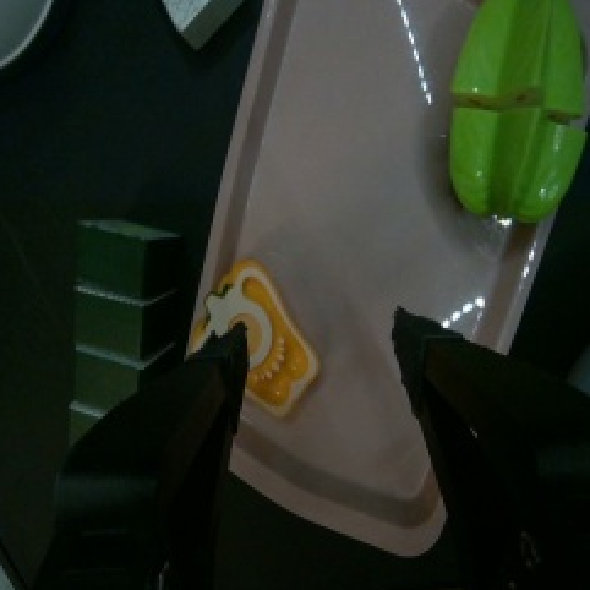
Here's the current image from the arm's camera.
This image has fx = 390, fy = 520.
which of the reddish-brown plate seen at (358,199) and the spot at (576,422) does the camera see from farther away The reddish-brown plate seen at (358,199)
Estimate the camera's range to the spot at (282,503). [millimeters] ~192 mm
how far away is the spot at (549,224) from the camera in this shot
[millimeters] ~164 mm
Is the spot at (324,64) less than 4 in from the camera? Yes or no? No
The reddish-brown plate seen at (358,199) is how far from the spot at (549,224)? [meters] ~0.083 m
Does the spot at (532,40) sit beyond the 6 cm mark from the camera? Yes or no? Yes
